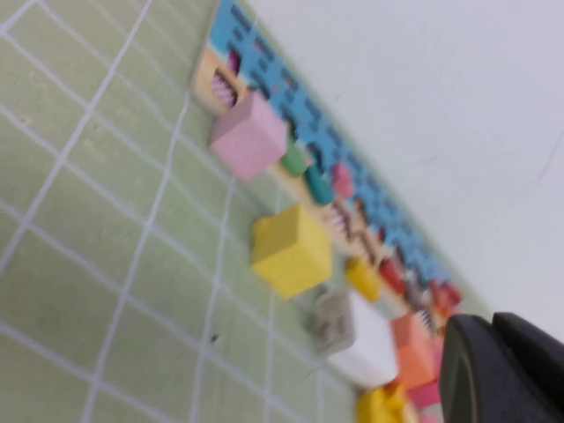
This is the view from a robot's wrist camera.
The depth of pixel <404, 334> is 0.38 meters.
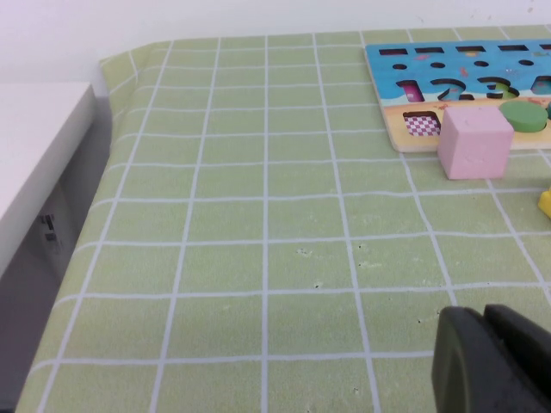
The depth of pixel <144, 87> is 0.45 meters.
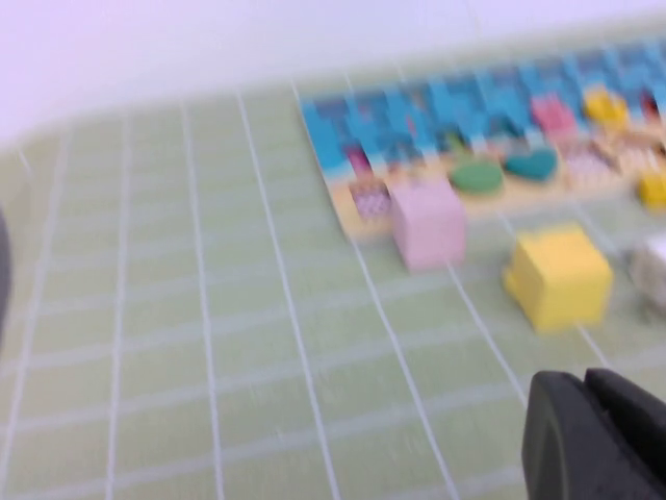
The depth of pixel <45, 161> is 0.48 meters.
